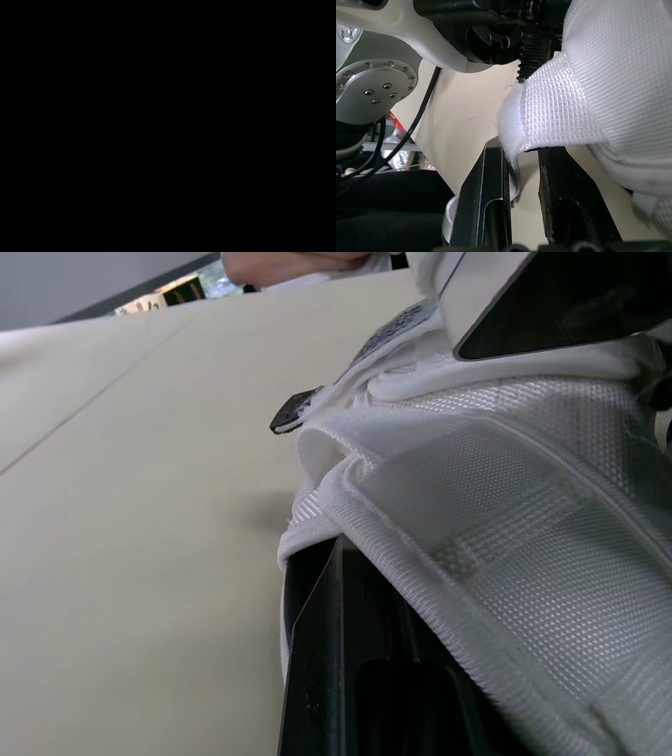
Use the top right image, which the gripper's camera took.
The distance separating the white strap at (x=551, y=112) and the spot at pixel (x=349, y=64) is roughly 4.6 inches.
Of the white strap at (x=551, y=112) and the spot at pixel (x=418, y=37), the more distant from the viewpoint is the spot at pixel (x=418, y=37).
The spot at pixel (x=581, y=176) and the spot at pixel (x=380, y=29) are 3.1 inches apart.
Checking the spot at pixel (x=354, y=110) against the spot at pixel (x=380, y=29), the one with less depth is the spot at pixel (x=380, y=29).
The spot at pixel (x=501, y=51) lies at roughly 3.7 inches from the camera.
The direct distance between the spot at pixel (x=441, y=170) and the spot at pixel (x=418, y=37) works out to 6.4 inches.
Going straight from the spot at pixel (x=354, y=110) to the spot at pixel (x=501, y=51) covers 4.4 inches.
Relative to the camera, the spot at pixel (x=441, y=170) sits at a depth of 8.5 inches.
